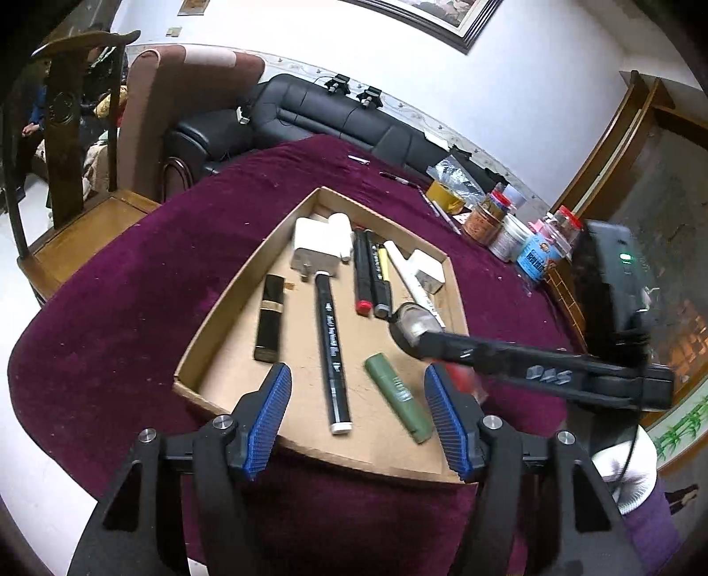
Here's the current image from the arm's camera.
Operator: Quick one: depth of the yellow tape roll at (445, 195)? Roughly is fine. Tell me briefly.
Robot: Approximately 65 centimetres.
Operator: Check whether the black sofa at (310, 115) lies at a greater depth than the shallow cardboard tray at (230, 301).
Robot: yes
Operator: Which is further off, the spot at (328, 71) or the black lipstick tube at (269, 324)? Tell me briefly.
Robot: Probably the spot at (328, 71).
